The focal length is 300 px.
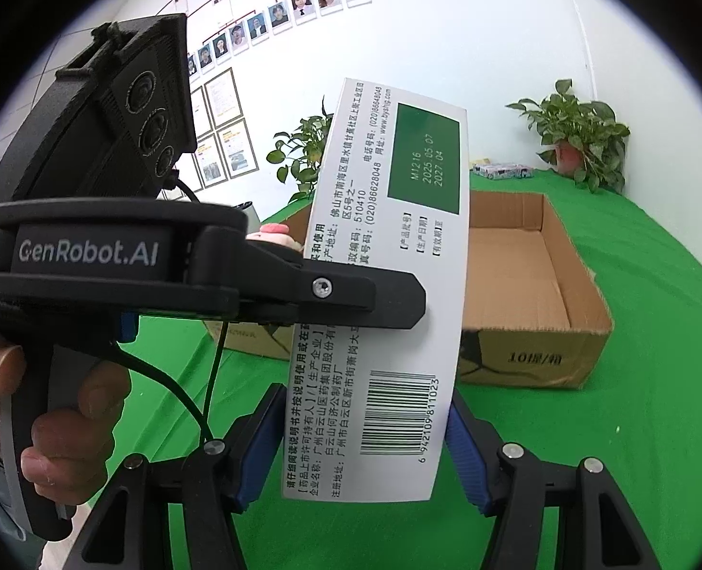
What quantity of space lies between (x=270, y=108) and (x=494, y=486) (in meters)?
1.585

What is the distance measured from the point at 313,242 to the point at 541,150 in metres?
1.271

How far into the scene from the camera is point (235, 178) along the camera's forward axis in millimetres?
1540

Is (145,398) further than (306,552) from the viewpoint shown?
Yes

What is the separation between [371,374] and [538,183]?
96.5 centimetres

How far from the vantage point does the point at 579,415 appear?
175mm

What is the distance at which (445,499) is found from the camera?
0.523 ft

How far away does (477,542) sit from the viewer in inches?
4.86

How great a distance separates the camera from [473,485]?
0.066 metres

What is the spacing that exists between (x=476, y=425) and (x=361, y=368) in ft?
0.144

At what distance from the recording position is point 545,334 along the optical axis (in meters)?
0.179

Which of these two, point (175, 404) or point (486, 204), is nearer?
point (175, 404)

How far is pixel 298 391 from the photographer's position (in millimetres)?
93

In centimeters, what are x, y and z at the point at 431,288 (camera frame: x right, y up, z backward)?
(2.9, -0.1, -10.3)

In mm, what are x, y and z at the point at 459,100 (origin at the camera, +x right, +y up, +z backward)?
(426, 761, -961)

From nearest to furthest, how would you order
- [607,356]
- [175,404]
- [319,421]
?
[319,421]
[607,356]
[175,404]

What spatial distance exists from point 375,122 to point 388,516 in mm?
235

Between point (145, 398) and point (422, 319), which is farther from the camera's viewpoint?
point (145, 398)

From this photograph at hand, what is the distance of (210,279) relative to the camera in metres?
0.052

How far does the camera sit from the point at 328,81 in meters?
1.091

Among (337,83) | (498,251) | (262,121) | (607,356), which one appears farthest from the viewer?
(262,121)

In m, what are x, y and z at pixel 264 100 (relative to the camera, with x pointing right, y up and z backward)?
(-0.442, 0.944, -1.227)

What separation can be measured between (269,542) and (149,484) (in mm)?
169
